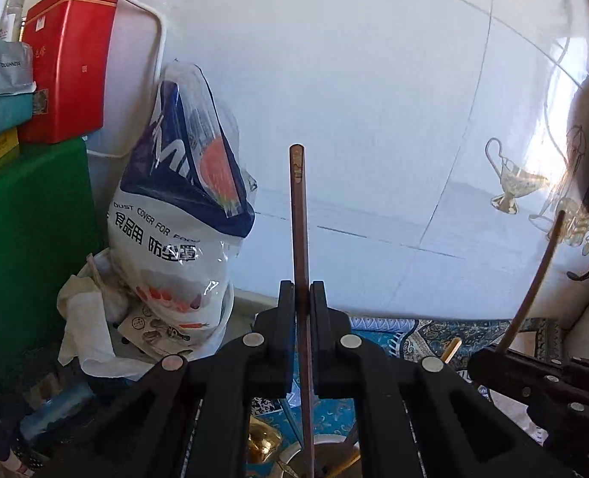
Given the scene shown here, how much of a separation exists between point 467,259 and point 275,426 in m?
0.323

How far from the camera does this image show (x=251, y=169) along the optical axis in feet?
0.894

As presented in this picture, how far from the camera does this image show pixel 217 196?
159 mm

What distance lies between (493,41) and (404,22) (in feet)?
0.345

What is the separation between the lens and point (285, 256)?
32.7 cm

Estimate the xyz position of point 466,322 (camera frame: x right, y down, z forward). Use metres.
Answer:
(0.281, 0.143, 0.350)

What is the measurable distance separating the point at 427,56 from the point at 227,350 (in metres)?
0.279

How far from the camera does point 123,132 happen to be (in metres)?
0.259

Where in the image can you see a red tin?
(68, 72)

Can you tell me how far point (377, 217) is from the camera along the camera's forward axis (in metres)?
0.285

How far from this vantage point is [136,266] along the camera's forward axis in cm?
20.9

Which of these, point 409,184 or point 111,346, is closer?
point 111,346

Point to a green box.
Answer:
[21,239]

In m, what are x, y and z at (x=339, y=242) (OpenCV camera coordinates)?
(0.054, 0.004, 0.308)

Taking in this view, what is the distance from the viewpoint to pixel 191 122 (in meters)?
0.150

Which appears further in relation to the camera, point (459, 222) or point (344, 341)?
point (459, 222)

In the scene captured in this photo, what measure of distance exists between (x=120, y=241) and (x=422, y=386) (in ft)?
0.827

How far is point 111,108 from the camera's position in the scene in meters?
0.242

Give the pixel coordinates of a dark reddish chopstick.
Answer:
(299, 222)

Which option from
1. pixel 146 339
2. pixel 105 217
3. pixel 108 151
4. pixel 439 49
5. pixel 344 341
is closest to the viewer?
pixel 344 341
